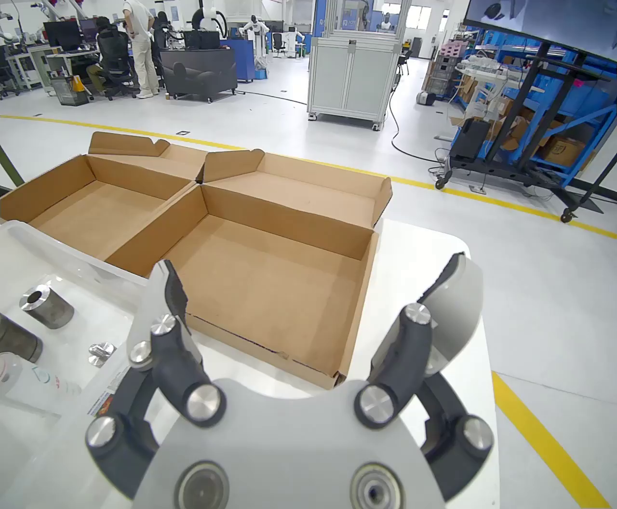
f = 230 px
### Which one's further back, the point at (538, 234) or the metal sleeve seen at (46, 306)?
1) the point at (538, 234) 2) the metal sleeve seen at (46, 306)
1)

### Report the depth value at the point at (336, 160).
1) 574 cm 2) 941 cm 3) 351 cm 4) 214 cm
4)

### I need the actual distance from the metal sleeve seen at (46, 306) to the tray seen at (72, 261), not the on-screen one.
1) 11 cm 2) 7 cm
2)

### Is it the point at (93, 281) or the point at (485, 180) that's closer to the camera?
1) the point at (485, 180) 2) the point at (93, 281)
2)

